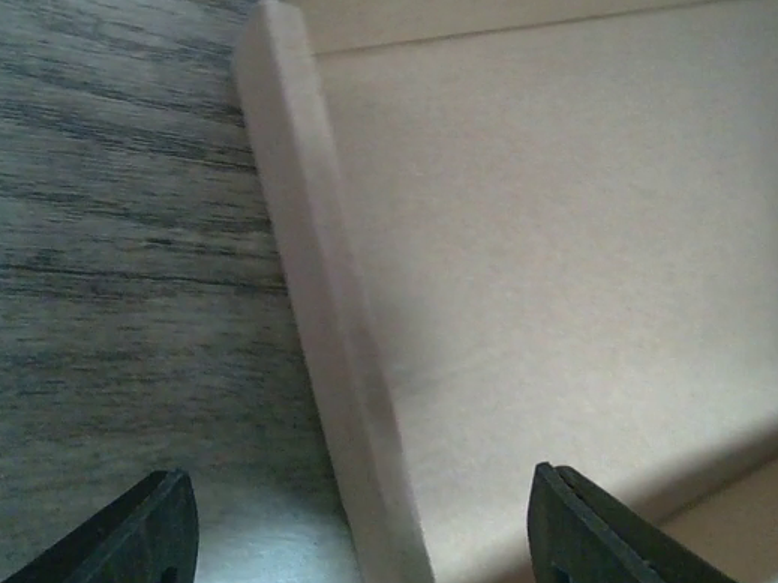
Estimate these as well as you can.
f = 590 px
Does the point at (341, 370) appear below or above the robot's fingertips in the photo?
Above

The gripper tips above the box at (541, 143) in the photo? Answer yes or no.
No

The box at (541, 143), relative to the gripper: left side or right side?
Right

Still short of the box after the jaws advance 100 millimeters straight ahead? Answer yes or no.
No

